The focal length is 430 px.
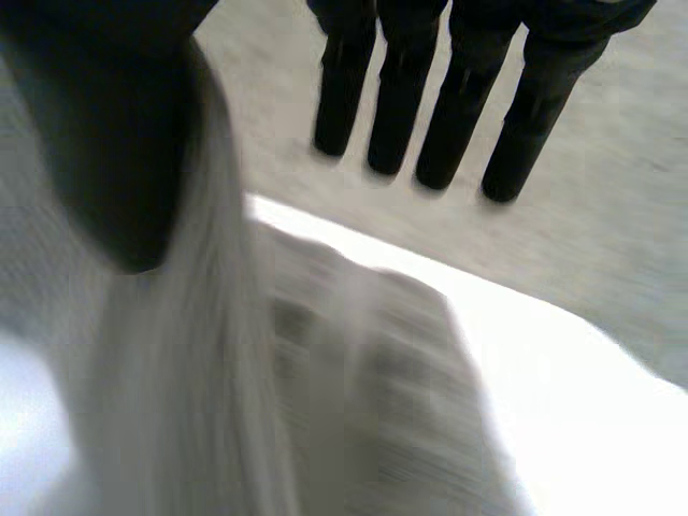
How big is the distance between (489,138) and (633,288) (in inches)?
11.08

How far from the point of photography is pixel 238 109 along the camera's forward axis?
539 mm

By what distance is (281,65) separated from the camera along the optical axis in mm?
521

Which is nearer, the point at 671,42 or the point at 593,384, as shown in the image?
the point at 593,384

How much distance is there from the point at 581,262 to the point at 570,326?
11.3 cm

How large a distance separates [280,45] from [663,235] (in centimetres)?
54.1

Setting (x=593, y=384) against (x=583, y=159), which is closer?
(x=593, y=384)

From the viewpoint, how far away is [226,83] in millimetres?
531

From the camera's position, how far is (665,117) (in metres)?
0.50

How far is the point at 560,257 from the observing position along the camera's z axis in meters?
0.56

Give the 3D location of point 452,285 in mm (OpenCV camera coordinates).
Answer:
(124, 34, 471)

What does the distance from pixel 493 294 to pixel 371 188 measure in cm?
20.1

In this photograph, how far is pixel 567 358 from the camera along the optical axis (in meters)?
0.36

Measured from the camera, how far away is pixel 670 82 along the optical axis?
0.49 m

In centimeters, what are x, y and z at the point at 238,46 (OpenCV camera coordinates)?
(-12.6, -25.6, 51.9)

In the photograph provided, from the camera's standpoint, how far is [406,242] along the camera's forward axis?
56.6 centimetres

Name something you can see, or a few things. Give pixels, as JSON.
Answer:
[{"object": "towel", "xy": [355, 375]}]
